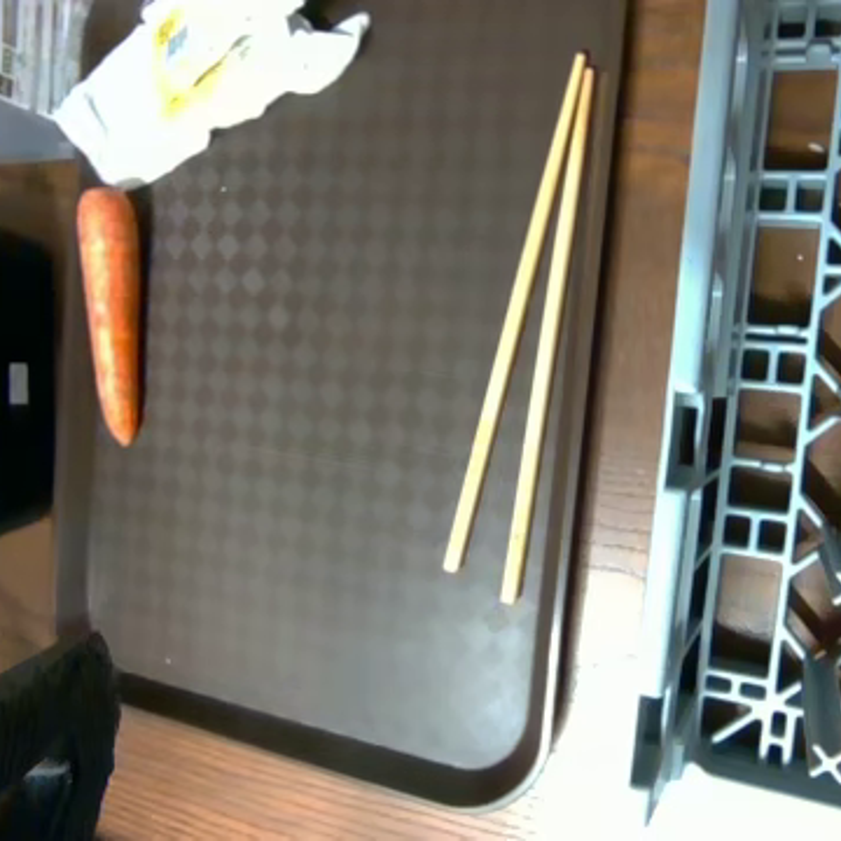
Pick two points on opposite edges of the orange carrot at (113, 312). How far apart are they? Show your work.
True size ≈ 13.8 cm
Edges: (104, 187), (124, 446)
Size in the image = √((124 − 104)² + (446 − 187)²) = 260 px
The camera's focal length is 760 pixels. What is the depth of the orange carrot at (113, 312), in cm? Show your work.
Distance = focal length × true size / size in the image = 760 × 13.8 / 260 = 40.3 cm
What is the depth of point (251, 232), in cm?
39.2
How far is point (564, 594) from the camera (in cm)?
32.9
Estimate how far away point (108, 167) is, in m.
0.409
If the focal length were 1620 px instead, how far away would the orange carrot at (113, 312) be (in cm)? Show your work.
Distance = focal length × true size / size in the image = 1620 × 13.8 / 260 = 86.0 cm
